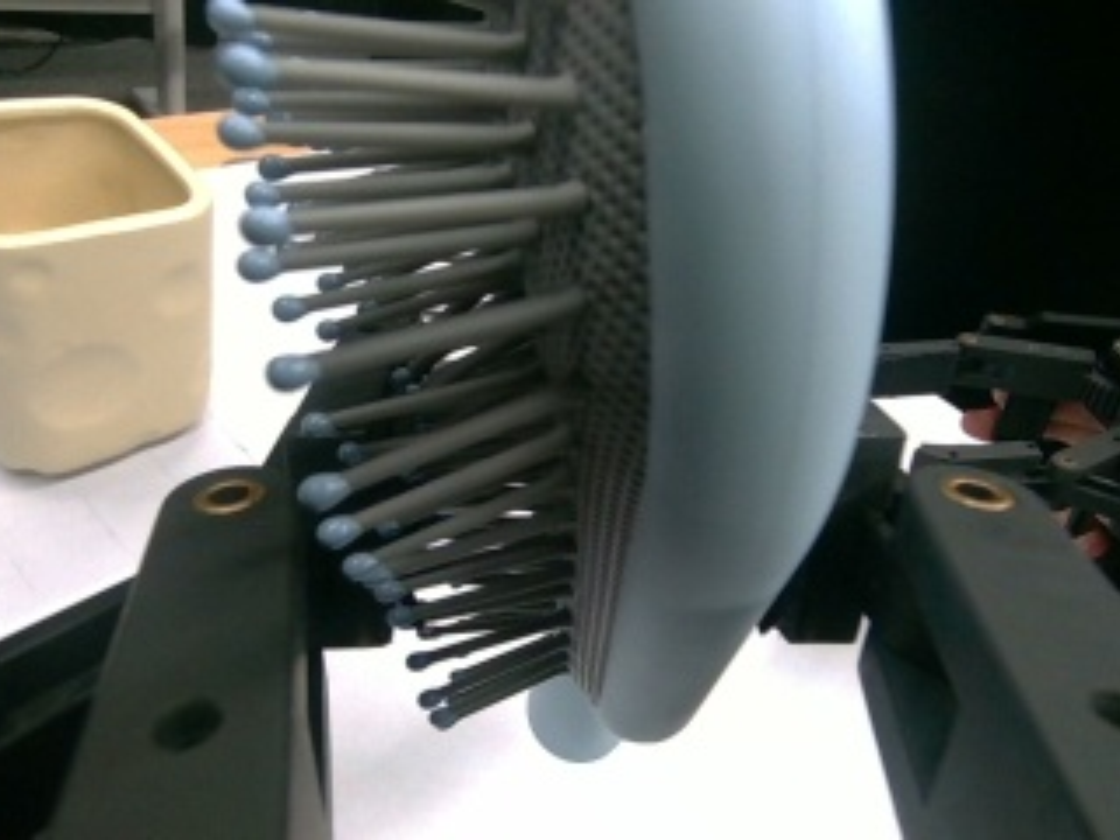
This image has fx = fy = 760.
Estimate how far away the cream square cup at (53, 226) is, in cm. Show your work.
Real size ≈ 12.7 cm
Endpoints: (14, 102), (125, 453)
Apparent size = √((125 - 14)² + (453 - 102)²) = 368 px
Distance = focal length × real size / apparent size = 760 × 12.7 / 368 = 26.2 cm
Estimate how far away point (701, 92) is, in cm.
4.8
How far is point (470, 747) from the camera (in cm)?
26.2
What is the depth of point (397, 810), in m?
0.24
